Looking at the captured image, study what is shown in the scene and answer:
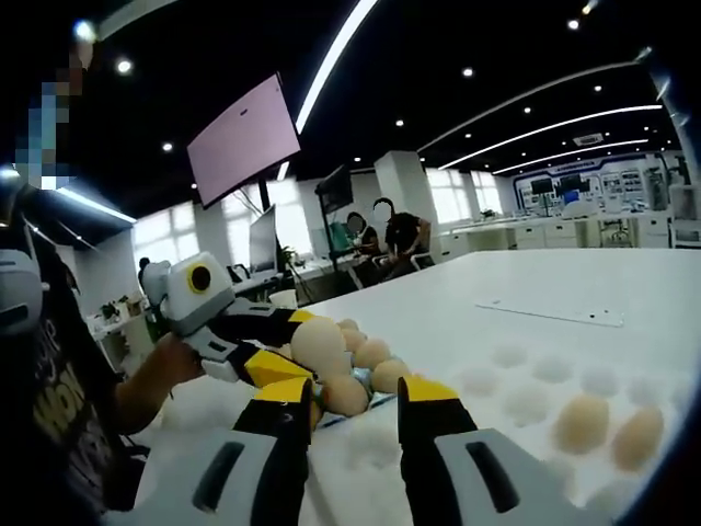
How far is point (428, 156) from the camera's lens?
4.793 metres

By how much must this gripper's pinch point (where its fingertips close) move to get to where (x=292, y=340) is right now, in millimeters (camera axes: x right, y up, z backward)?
(-55, 6, -30)

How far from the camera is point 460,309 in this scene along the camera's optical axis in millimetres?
416

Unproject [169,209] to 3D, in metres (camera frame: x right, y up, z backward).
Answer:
(-3.931, 1.307, -3.620)

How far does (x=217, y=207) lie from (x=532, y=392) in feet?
16.956

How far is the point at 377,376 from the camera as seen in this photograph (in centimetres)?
20.1

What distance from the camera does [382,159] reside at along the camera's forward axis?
4271 millimetres

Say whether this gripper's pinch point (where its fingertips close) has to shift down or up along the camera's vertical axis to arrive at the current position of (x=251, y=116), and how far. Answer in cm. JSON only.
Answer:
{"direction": "up", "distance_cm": 62.8}

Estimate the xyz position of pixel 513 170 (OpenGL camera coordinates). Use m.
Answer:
(4.702, 2.985, -5.164)

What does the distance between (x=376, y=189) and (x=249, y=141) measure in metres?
4.758

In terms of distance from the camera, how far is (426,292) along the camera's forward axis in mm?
600

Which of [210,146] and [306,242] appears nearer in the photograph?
[210,146]

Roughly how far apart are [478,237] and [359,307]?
288.1 cm

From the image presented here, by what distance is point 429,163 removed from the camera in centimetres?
516.3

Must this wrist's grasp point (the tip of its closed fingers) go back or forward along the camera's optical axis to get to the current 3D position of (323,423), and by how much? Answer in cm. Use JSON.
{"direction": "forward", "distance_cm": 3.1}

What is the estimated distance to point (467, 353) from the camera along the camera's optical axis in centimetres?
26.4

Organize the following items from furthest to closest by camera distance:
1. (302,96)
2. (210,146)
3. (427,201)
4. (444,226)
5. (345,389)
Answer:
(444,226) > (427,201) > (302,96) > (210,146) > (345,389)

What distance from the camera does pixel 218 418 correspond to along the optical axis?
0.212 metres

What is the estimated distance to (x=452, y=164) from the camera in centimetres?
519.4

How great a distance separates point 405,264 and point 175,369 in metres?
2.100

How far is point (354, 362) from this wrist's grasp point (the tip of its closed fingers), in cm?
13.2

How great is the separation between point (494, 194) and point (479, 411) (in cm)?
712.2

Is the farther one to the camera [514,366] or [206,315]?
[206,315]

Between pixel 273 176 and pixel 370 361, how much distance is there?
4807mm

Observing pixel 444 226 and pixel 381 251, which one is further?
pixel 444 226

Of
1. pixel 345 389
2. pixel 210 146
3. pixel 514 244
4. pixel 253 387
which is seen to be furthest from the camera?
pixel 514 244

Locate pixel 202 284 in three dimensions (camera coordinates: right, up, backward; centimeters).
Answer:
(-14.4, -1.2, -18.5)
